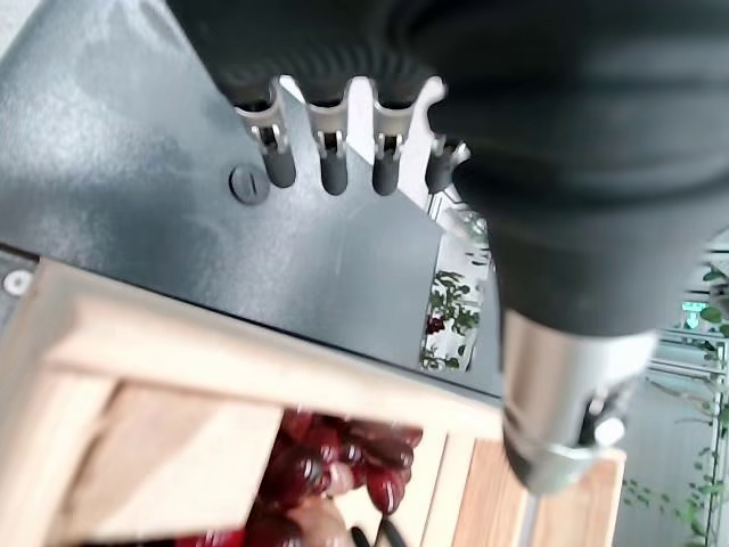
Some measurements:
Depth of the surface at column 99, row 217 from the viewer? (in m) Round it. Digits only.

0.17

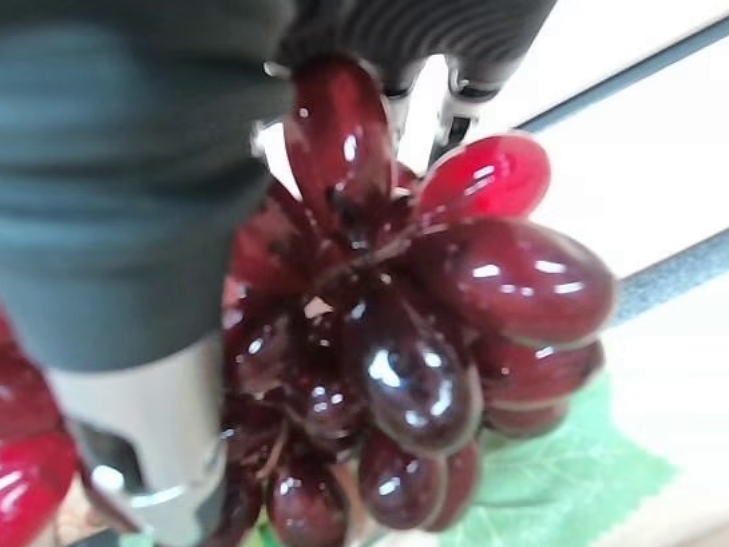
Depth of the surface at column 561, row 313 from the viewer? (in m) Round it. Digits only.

0.07

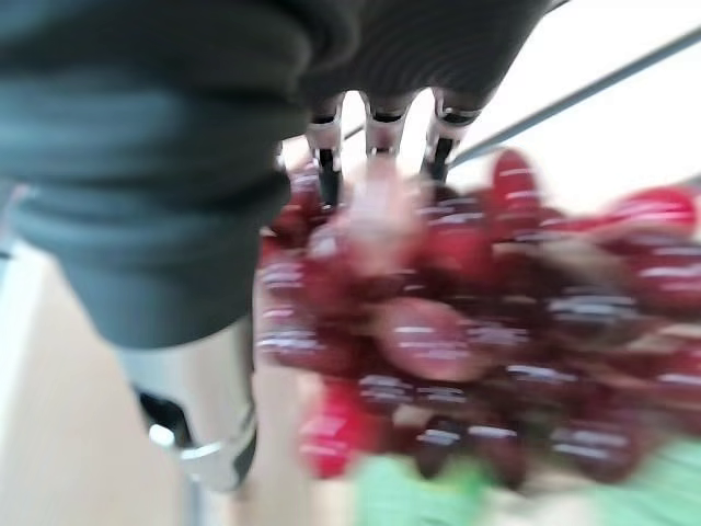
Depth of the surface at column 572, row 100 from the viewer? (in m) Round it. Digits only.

0.20

